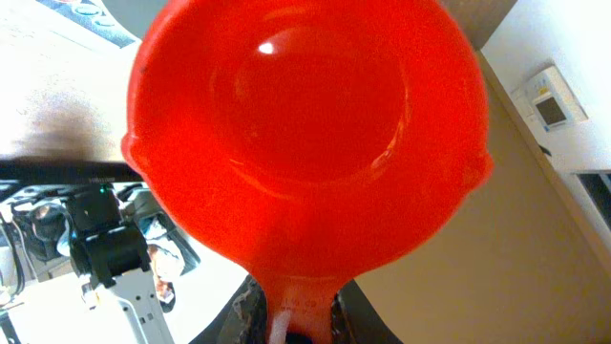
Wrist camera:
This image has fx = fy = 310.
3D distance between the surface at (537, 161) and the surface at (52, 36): 94.7 cm.
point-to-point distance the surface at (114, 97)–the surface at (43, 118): 6.7 cm.
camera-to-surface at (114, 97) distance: 32.1 cm.
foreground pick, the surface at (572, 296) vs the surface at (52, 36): The surface at (52, 36).
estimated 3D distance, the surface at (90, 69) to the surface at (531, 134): 87.2 cm.
